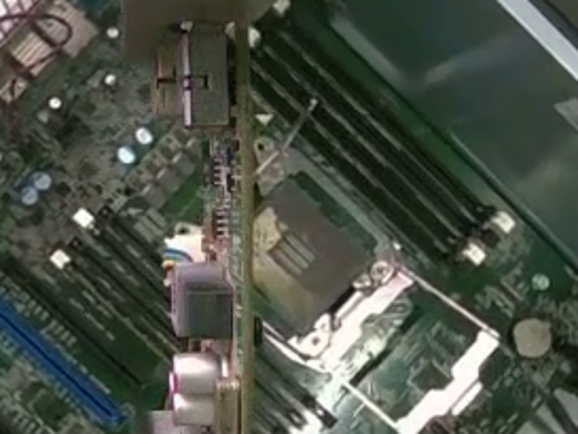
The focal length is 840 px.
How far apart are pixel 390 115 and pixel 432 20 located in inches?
3.70

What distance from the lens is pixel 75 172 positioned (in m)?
0.387

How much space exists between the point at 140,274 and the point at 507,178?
17.7 cm

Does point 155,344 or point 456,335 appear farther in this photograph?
point 456,335

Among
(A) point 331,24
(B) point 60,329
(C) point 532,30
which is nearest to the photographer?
(C) point 532,30

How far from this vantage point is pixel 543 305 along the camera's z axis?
436 mm

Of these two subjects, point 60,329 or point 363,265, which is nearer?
point 60,329

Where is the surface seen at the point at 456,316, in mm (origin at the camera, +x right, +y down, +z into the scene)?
(80, 49, 423)

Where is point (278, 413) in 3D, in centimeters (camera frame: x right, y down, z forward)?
(-0.6, 9.5, 40.5)

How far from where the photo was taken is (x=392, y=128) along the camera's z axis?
41.7cm

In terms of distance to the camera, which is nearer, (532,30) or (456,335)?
(532,30)

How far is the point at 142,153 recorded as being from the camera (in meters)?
0.393

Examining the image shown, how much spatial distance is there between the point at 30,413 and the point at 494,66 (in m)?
0.253

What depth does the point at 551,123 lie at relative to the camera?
0.326 meters

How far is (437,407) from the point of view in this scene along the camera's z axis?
372 mm

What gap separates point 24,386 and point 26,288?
0.049 m

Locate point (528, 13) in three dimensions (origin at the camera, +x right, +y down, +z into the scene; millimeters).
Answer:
(71, -62, 272)

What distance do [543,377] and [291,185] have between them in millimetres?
159

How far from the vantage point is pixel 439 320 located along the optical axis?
422 mm

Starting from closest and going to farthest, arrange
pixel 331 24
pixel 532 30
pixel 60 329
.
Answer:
pixel 532 30, pixel 60 329, pixel 331 24

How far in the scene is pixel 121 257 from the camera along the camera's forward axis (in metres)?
0.389

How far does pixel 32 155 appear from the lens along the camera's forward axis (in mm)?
382

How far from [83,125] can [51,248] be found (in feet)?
0.197
